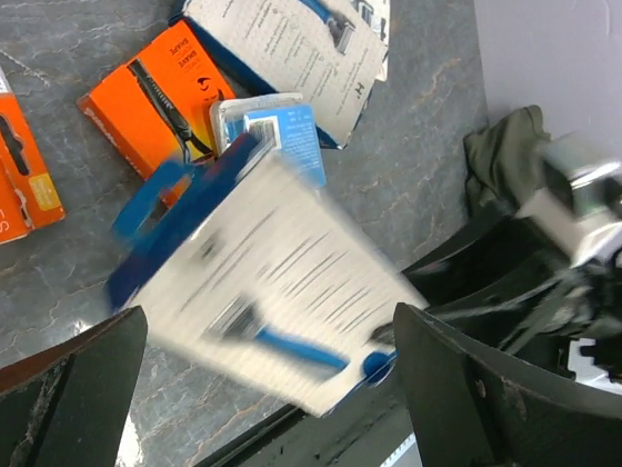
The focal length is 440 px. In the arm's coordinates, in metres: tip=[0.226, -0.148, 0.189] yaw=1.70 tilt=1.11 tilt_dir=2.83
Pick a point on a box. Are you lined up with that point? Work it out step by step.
Box: pixel (302, 41)
Going straight down, the gripper lands at: (159, 307)
Gap right in the image ≈ 0.152 m
Gap up in the image ≈ 0.214 m
Image right, in the arm's axes = (cos(yaw), sin(yaw)) = (cos(1.70), sin(1.70)) = (-0.129, 0.992)
Image up, in the arm's axes = (-sin(yaw), cos(yaw)) = (-0.992, -0.129)
Move = gap right × image right + gap up × image up = 0.152 × (-0.129, 0.992) + 0.214 × (-0.992, -0.129) = (-0.232, 0.123) m
Target = tip + move = (0.226, -0.148) + (-0.232, 0.123) = (-0.006, -0.025) m
Length of the move = √((-0.232)² + 0.123²) = 0.263 m
Lined up (within 0.02 m)? 0.263 ≥ 0.02, so no
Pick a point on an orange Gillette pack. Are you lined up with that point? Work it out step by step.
Orange Gillette pack: pixel (151, 105)
Going straight down, the gripper lands at: (159, 307)
Gap right in the image ≈ 0.029 m
Gap up in the image ≈ 0.133 m
Image right, in the arm's axes = (cos(yaw), sin(yaw)) = (cos(1.70), sin(1.70)) = (-0.129, 0.992)
Image up, in the arm's axes = (-sin(yaw), cos(yaw)) = (-0.992, -0.129)
Move = gap right × image right + gap up × image up = 0.029 × (-0.129, 0.992) + 0.133 × (-0.992, -0.129) = (-0.136, 0.012) m
Target = tip + move = (0.226, -0.148) + (-0.136, 0.012) = (0.090, -0.136) m
Length of the move = √((-0.136)² + 0.012²) = 0.137 m
Lined up (within 0.02 m)? 0.137 ≥ 0.02, so no
